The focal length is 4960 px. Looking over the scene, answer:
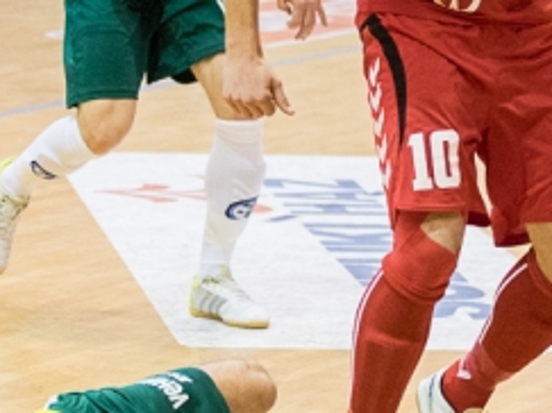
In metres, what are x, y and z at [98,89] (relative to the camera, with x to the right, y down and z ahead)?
(-0.50, -0.33, 14.06)

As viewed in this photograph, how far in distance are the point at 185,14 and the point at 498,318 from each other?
11.5 feet

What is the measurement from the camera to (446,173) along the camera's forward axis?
405 inches

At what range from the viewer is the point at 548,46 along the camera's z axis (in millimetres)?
10690

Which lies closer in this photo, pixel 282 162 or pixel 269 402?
pixel 269 402

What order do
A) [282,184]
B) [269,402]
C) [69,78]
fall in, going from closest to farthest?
[269,402], [69,78], [282,184]

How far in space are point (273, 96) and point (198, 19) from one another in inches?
145

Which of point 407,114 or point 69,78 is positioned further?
point 69,78

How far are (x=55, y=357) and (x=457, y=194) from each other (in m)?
3.05

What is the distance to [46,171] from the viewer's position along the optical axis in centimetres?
1452

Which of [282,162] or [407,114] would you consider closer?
[407,114]

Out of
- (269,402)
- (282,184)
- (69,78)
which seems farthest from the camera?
(282,184)

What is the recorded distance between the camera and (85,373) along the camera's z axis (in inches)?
507

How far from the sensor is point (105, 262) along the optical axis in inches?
606

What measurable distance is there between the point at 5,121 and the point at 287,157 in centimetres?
161

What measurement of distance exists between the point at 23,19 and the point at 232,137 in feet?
35.8

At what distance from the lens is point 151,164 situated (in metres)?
18.2

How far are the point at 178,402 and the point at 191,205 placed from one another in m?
7.28

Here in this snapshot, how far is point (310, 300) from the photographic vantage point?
14.5 meters

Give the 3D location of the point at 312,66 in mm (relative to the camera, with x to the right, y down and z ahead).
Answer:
(166, -640, 22704)

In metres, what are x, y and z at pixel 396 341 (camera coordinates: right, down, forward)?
(0.26, 0.29, 10.52)

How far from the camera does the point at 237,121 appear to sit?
14084 millimetres

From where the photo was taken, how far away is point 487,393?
1090 centimetres
